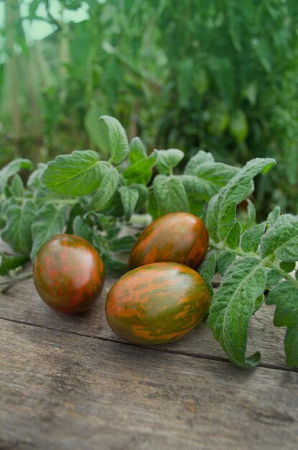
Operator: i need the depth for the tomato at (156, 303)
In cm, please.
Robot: Roughly 37.3 cm from the viewpoint.
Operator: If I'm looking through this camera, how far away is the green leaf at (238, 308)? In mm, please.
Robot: Approximately 357 mm.
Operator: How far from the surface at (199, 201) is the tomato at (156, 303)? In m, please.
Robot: Somewhere around 0.146 m.
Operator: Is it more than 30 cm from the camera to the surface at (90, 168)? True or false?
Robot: True.
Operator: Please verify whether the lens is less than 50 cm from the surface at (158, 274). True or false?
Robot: True.
